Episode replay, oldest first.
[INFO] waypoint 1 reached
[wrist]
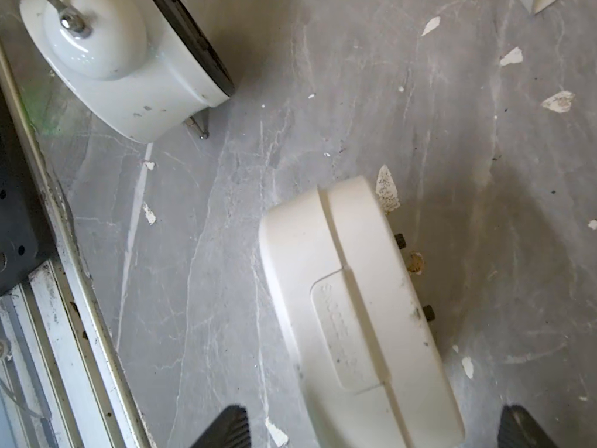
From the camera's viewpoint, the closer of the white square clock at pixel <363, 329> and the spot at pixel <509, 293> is the white square clock at pixel <363, 329>.
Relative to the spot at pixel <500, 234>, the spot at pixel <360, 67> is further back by 3cm.
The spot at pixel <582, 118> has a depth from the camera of 16cm.
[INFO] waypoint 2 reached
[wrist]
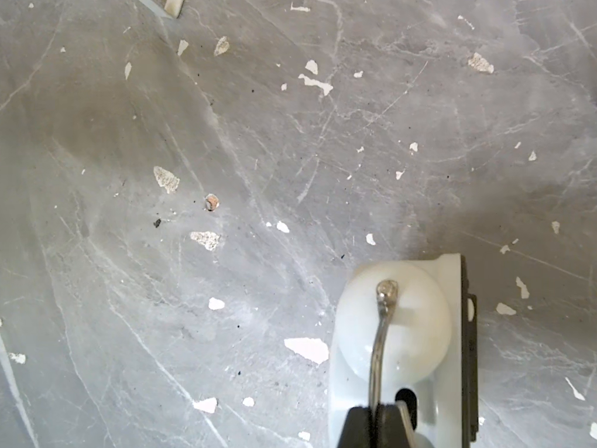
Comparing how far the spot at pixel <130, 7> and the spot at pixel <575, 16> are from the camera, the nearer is the spot at pixel <575, 16>.
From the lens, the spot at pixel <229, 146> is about 26cm away.
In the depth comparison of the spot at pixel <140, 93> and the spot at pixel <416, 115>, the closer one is the spot at pixel <416, 115>.
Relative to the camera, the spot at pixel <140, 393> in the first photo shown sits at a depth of 26cm.
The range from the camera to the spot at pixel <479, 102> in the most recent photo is 21cm.
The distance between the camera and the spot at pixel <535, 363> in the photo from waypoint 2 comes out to 19cm.
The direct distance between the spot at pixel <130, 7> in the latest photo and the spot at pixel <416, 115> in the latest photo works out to 22cm.
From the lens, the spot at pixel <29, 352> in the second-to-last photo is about 30cm away.
